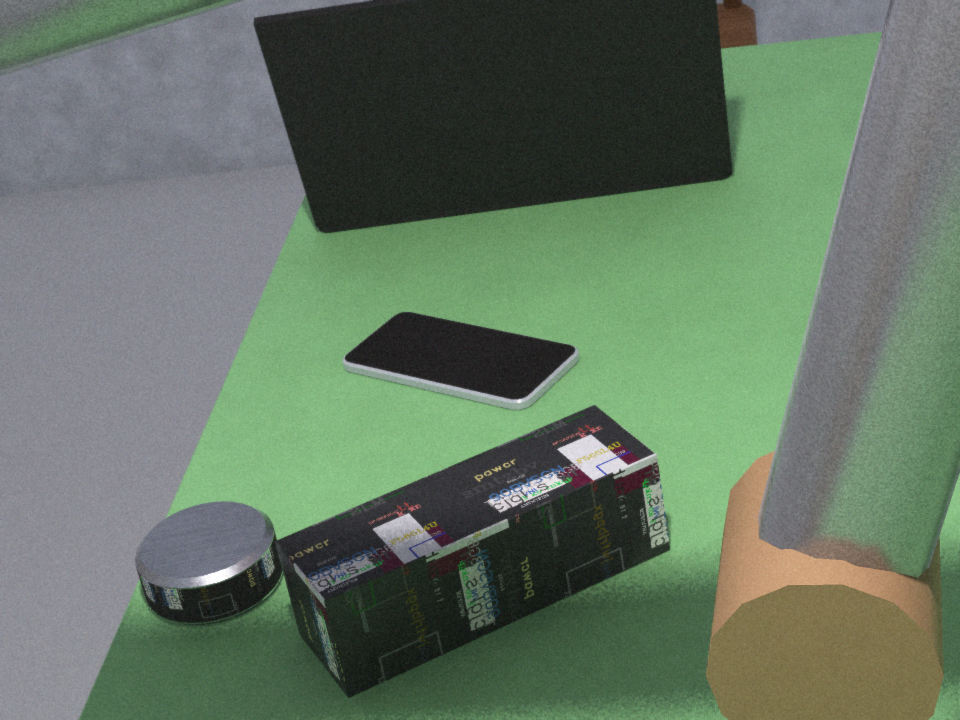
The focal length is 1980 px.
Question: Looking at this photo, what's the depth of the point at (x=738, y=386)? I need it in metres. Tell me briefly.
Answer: The depth is 1.30 m.

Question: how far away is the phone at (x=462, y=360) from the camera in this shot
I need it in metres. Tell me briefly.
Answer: Estimated at 1.37 m.

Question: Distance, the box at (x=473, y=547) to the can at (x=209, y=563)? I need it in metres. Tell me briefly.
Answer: 0.17 m

